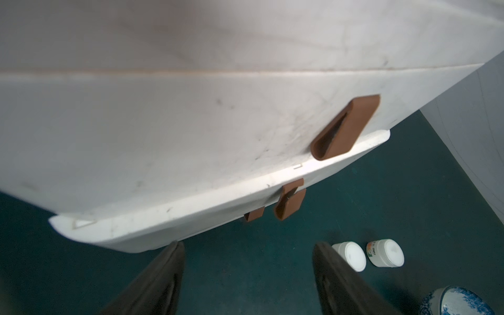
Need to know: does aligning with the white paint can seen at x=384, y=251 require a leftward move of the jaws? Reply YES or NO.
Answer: NO
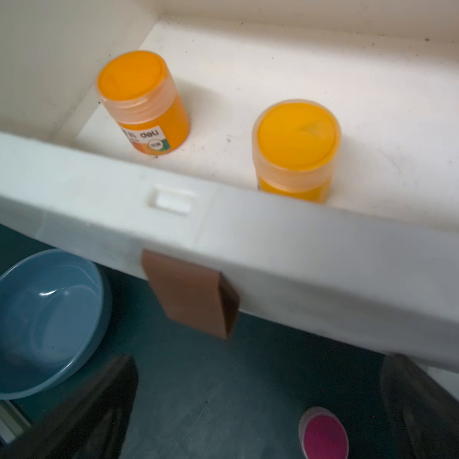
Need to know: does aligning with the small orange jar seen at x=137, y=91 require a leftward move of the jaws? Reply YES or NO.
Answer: YES
